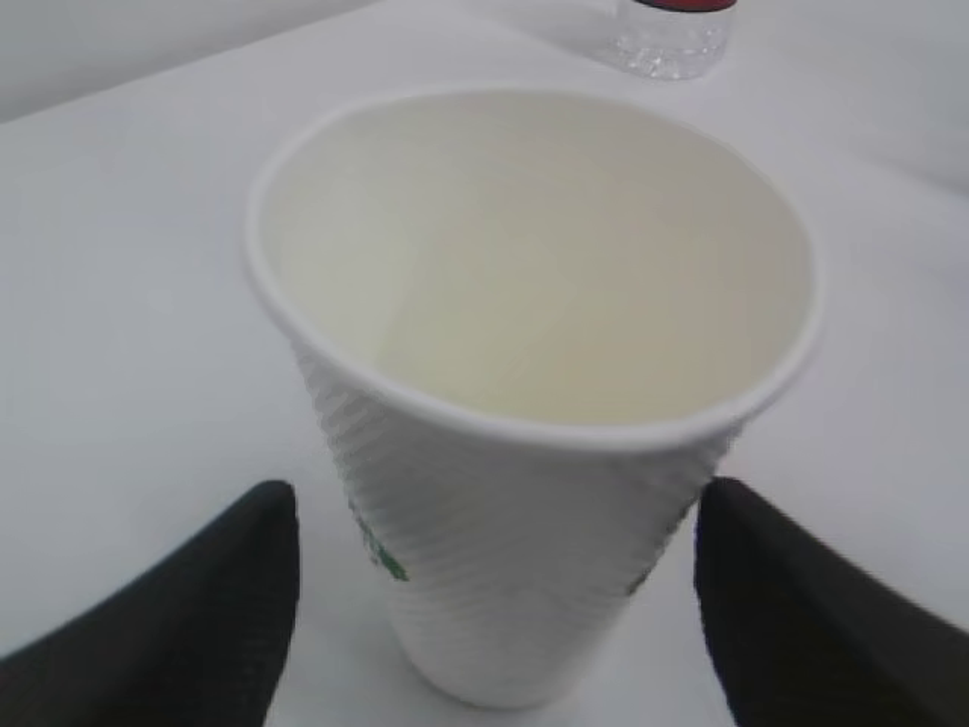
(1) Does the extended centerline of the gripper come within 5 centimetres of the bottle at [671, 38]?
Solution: no
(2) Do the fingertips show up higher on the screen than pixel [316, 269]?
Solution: no
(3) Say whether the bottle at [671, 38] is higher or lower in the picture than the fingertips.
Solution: higher
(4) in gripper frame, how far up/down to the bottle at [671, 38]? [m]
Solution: 0.079 metres up
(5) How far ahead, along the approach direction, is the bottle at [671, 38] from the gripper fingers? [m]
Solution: 0.328 metres
